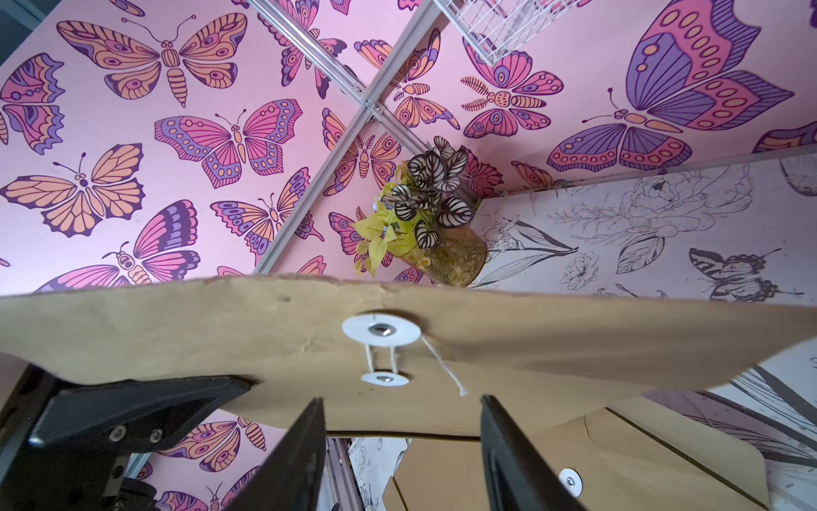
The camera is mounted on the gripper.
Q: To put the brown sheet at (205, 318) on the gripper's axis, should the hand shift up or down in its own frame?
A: up
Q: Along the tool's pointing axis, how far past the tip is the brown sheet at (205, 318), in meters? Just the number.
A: 0.007
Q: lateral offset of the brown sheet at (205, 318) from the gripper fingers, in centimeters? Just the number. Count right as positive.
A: -6.0
